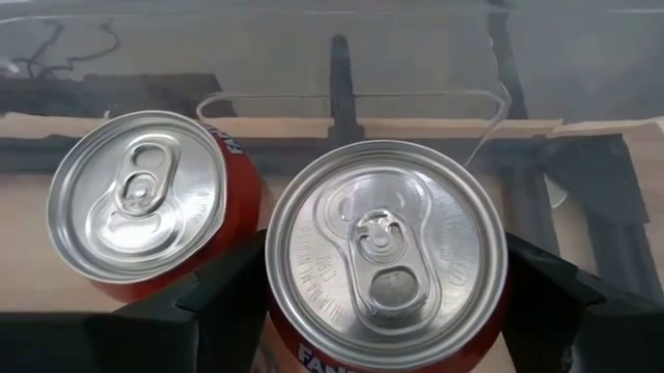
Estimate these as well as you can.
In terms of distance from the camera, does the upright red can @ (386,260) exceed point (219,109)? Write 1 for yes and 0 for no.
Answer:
0
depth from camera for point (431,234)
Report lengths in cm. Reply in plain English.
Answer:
The distance between the lens and point (431,234) is 7.8 centimeters.
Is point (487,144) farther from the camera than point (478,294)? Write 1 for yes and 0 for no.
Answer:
1
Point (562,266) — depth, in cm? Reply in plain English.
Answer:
Measured from the camera, point (562,266) is 7.7 centimeters away.
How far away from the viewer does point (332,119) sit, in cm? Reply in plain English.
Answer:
The z-distance from the camera to point (332,119) is 25.3 centimeters.
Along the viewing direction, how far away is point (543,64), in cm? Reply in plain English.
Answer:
The distance between the lens and point (543,64) is 26.6 centimeters.
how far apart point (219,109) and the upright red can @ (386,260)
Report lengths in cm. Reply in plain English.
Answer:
As the crow flies, point (219,109) to the upright red can @ (386,260) is 22.6 centimeters.
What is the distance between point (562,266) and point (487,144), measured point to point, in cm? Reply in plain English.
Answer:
Going straight from point (562,266) to point (487,144) covers 17.9 centimeters.
